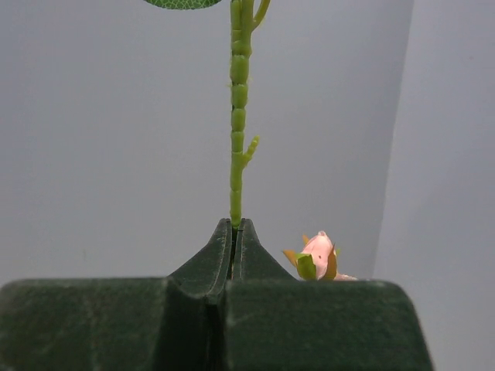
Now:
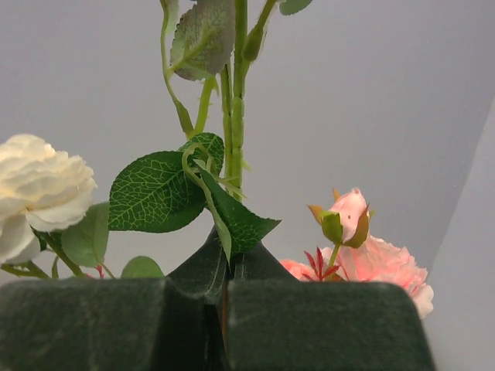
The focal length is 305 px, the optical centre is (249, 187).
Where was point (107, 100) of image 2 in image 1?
[44, 166]
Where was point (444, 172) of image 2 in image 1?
[366, 211]
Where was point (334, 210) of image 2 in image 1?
[306, 252]
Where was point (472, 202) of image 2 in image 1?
[392, 234]
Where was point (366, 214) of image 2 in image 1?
[334, 253]
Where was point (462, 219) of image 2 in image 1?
[386, 250]
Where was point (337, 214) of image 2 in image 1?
[309, 255]
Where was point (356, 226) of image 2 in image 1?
[326, 264]
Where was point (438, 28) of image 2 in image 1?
[345, 97]
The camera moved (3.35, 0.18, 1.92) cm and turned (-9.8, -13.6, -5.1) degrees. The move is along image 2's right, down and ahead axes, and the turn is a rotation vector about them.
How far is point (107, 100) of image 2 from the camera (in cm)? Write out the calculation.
Match in image 1: (44, 166)
Lens distortion: small
Corrected for the turn = (44, 166) rotated by (9.8, 13.6, 5.1) degrees = (136, 104)
Parallax in x = 136 − 107 = 29 px
Pixels from centre = 136 − 249 = -113 px
Depth = (focal length × move right − pixels from centre × move ahead) / parallax = (305 × 3.35 − (-113) × 1.92) / 29 = (1021.75 − (-216.96)) / 29 = 1238.71 / 29 = 42.7 cm
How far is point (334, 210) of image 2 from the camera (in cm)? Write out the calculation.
Match in image 1: (306, 252)
Lens distortion: small
Corrected for the turn = (306, 252) rotated by (9.8, 13.6, 5.1) degrees = (379, 210)
Parallax in x = 379 − 334 = 45 px
Pixels from centre = 379 − 249 = 130 px
Depth = (focal length × move right − pixels from centre × move ahead) / parallax = (305 × 3.35 − 130 × 1.92) / 45 = (1021.75 − 249.6) / 45 = 772.15 / 45 = 17.2 cm
